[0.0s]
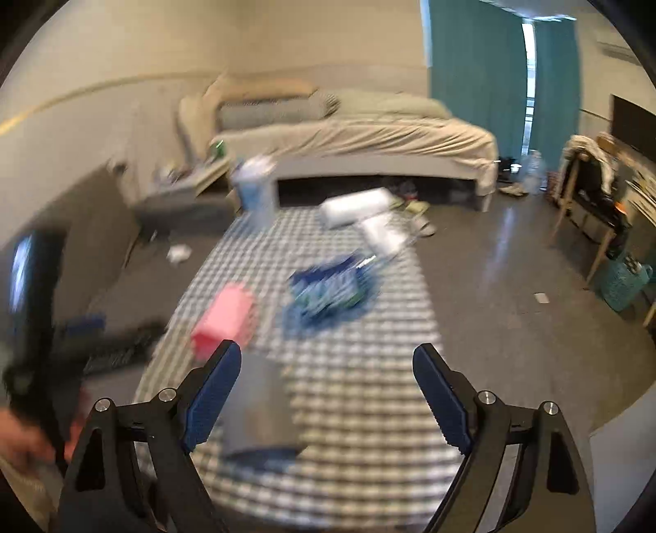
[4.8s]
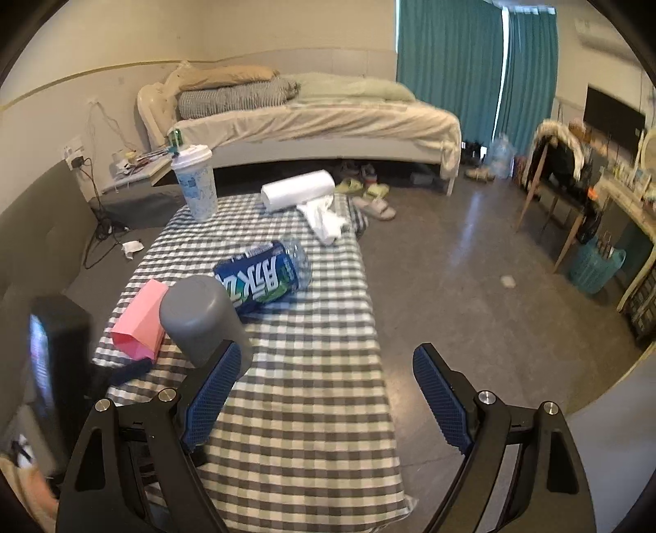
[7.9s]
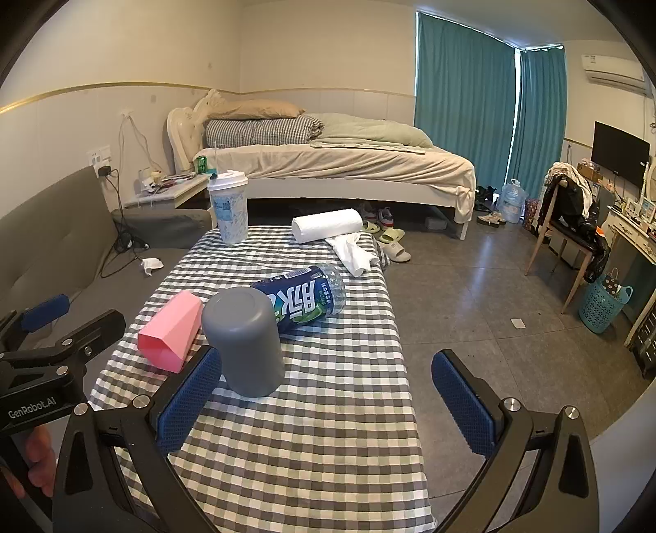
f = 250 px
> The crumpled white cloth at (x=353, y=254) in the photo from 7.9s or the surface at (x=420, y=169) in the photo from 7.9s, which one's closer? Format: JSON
{"answer": "crumpled white cloth at (x=353, y=254) in the photo from 7.9s"}
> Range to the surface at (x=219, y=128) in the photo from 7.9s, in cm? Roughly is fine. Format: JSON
{"answer_cm": 152}
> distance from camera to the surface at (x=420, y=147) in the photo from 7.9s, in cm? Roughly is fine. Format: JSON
{"answer_cm": 188}
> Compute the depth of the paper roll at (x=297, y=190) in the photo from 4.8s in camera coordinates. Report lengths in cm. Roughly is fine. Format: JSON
{"answer_cm": 47}
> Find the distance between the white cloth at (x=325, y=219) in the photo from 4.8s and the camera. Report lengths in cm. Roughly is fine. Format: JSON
{"answer_cm": 41}
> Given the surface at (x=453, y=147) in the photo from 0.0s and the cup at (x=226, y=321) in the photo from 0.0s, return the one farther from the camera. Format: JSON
{"answer": "surface at (x=453, y=147) in the photo from 0.0s"}
